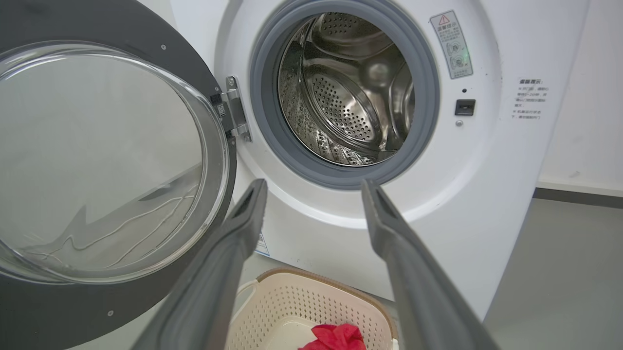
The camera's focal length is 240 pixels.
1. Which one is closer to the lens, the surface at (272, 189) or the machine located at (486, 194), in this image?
The machine located at (486, 194).
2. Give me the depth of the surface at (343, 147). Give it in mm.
Around 806mm.
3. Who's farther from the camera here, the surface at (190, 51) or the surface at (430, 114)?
The surface at (190, 51).
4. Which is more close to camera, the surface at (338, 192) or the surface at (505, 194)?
The surface at (505, 194).
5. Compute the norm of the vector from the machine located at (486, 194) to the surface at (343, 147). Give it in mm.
Around 499mm.
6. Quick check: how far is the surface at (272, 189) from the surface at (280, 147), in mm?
Around 109mm.
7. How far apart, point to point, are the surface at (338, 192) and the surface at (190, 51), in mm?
Around 379mm.
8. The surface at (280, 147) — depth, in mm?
Around 519mm.
